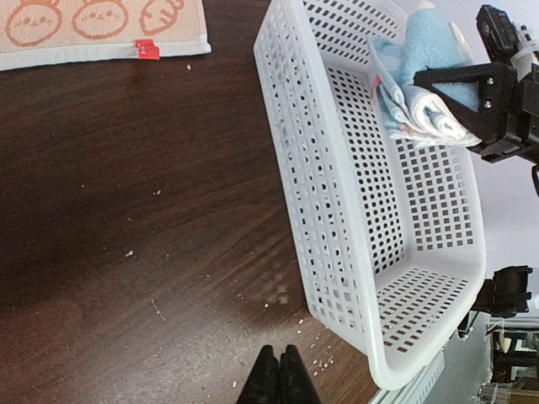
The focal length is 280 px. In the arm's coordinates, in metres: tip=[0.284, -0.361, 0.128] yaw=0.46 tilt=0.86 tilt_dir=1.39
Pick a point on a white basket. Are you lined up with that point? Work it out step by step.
White basket: at (386, 219)
Where the gripper would land, going straight down: (185, 313)
Error right in the image: about 0.234 m
Error up in the image: about 0.095 m
Image right, in the arm's axes = (cos(yaw), sin(yaw)) = (cos(0.46), sin(0.46)) = (0.896, 0.444)
Image up, in the arm's axes = (-sin(yaw), cos(yaw)) = (-0.444, 0.896)
Move = error right * image right + error up * image up = 0.234 * (0.896, 0.444) + 0.095 * (-0.444, 0.896) = (0.167, 0.189) m
Target = tip + move = (0.284, -0.361) + (0.167, 0.189) = (0.451, -0.172) m
Distance to move = sqrt(0.167^2 + 0.189^2) = 0.252 m
Lined up (within 0.02 m)? 0.252 >= 0.02, so no
